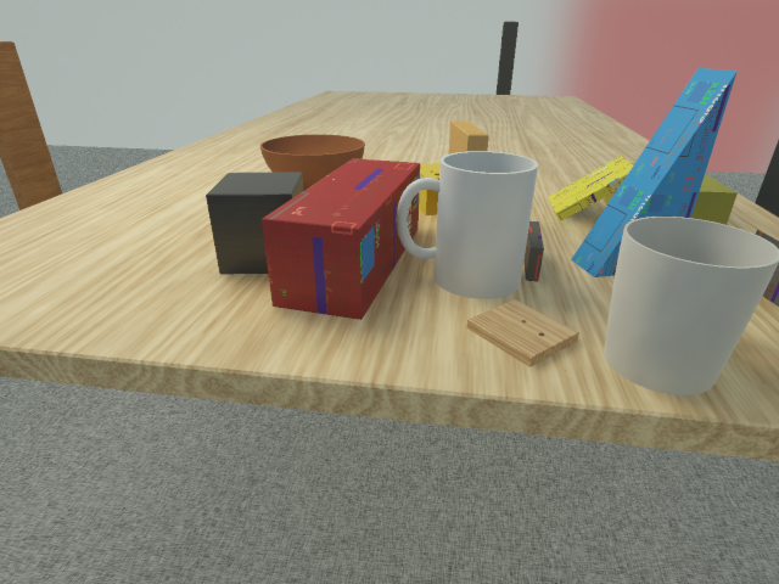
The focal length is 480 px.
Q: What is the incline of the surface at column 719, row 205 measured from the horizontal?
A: about 90°
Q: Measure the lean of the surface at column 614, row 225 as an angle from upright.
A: about 26°
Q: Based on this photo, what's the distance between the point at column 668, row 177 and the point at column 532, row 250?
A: about 0.13 m
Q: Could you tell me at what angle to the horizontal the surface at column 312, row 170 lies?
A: about 66°
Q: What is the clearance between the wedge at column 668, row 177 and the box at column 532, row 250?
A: about 0.04 m
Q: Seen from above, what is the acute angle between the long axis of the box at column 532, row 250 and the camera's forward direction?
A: about 12°
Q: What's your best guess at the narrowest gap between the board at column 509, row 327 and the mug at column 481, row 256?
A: about 0.02 m
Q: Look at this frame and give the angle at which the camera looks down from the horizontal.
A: about 28°
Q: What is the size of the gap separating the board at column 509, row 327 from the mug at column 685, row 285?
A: about 0.02 m
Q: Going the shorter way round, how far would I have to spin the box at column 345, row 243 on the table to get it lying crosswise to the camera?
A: about 75°
